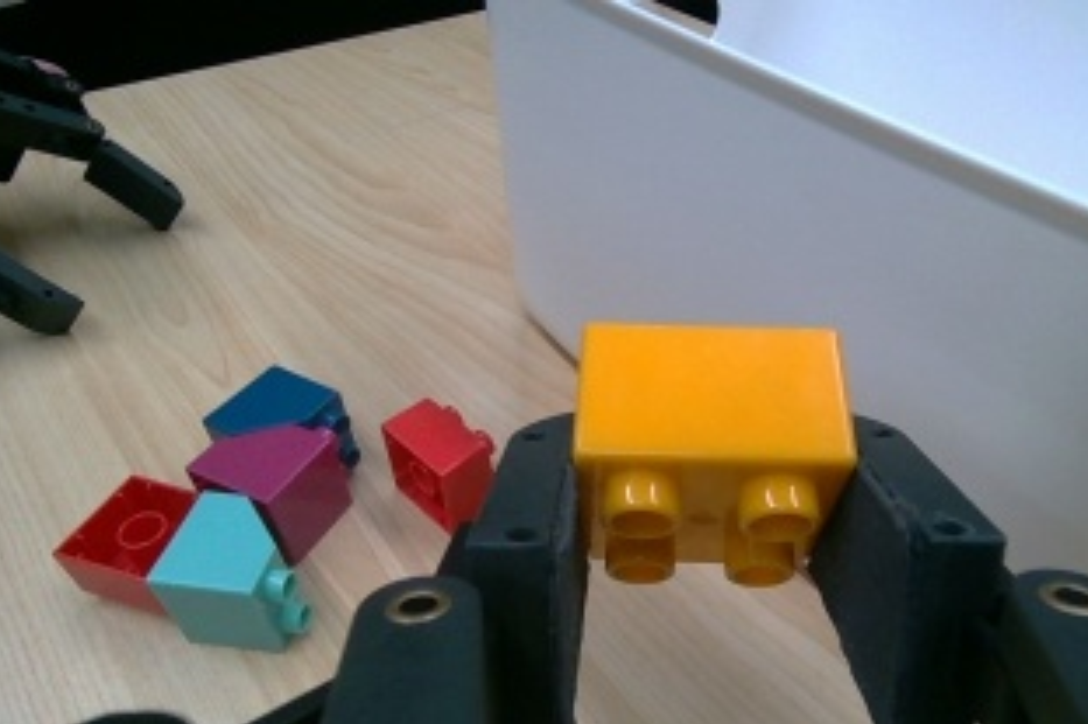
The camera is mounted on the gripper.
Q: Let's figure out how wide the teal brick at (222, 578) is. (in cm)
A: 3.4 centimeters.
Q: Tell me how far it is between the white bin at (1040, 187) and the teal brick at (222, 578). (in cm)
A: 20.6 centimeters.
